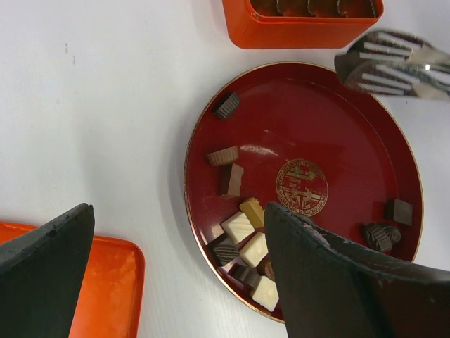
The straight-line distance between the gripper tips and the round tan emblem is 25.8 centimetres.
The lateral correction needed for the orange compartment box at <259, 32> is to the right.
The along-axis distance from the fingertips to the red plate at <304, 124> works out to 20.3 centimetres.
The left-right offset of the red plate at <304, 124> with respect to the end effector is 15.7 centimetres to the right.
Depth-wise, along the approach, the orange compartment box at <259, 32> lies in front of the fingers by 26.6 centimetres.
